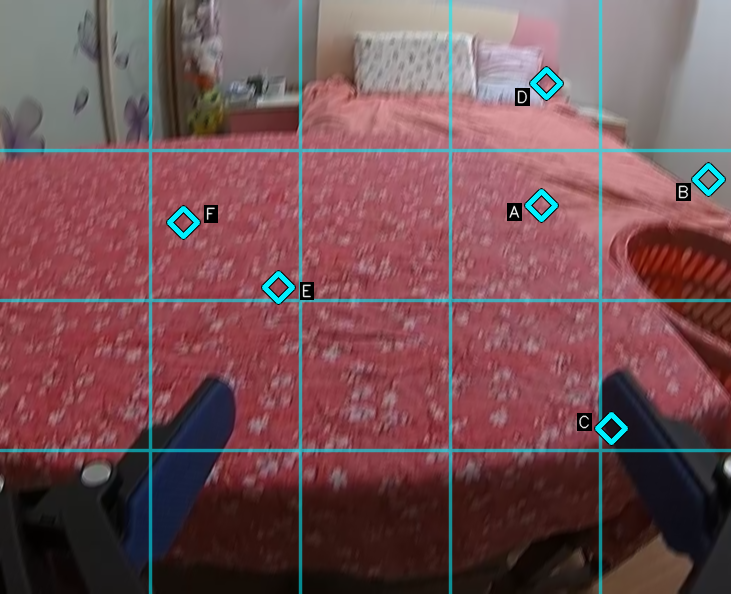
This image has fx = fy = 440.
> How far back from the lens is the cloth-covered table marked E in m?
0.33 m
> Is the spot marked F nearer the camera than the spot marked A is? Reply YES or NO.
YES
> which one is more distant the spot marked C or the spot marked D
The spot marked D
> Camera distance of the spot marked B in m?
2.28 m
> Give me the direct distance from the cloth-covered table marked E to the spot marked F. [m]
0.16 m
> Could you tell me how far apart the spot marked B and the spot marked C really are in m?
3.28 m
